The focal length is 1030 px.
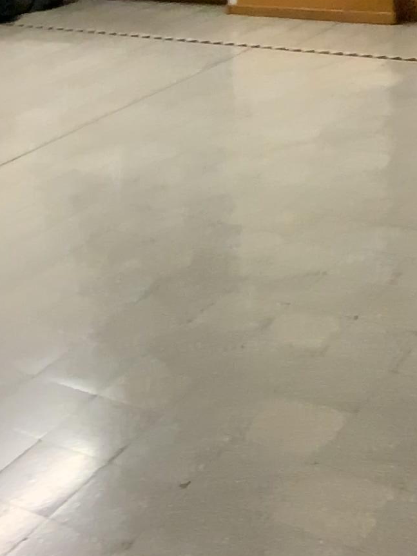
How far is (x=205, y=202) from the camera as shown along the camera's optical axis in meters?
3.55

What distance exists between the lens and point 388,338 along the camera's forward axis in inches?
103

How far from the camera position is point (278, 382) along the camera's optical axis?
2.47 meters

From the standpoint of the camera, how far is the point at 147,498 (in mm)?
2123

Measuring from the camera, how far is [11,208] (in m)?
3.66

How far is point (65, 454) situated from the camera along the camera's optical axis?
2288mm

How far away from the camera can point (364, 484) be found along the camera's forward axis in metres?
2.10

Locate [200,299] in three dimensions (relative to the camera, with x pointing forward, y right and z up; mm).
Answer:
(2899, -22, -62)

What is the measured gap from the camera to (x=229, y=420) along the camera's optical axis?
7.70 ft

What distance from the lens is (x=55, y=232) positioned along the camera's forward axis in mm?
3429

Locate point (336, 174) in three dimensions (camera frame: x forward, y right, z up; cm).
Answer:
(369, 46, 37)
